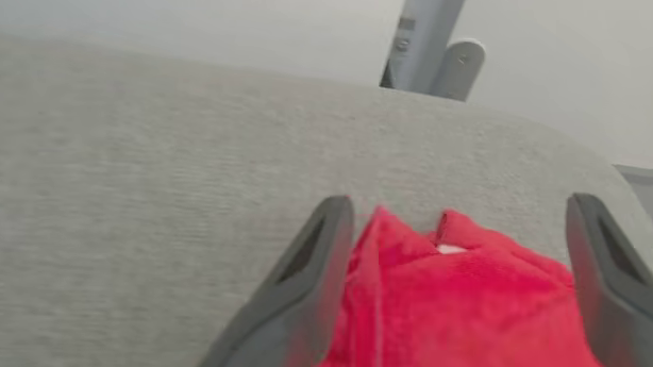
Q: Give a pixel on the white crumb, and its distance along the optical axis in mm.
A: The camera can't see the white crumb from here.
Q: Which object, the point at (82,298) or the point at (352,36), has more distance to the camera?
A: the point at (352,36)
